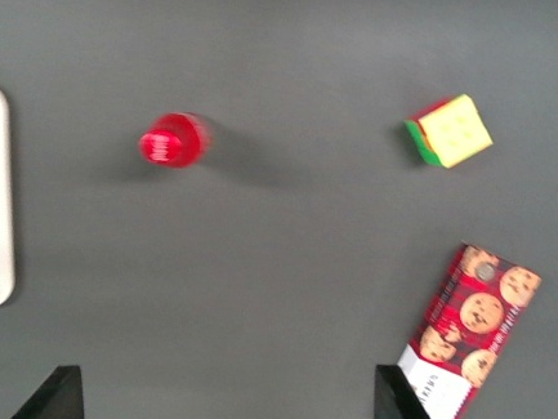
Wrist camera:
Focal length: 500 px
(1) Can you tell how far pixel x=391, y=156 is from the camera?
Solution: Around 58.4 centimeters.
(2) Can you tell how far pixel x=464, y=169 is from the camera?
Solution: Around 59.3 centimeters.
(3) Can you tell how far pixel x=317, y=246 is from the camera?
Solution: Around 59.7 centimeters.
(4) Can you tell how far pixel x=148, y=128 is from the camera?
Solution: Around 55.6 centimeters.
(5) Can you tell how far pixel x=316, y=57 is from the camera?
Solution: Around 55.7 centimeters.
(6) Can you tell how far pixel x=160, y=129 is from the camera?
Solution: Around 39.2 centimeters.
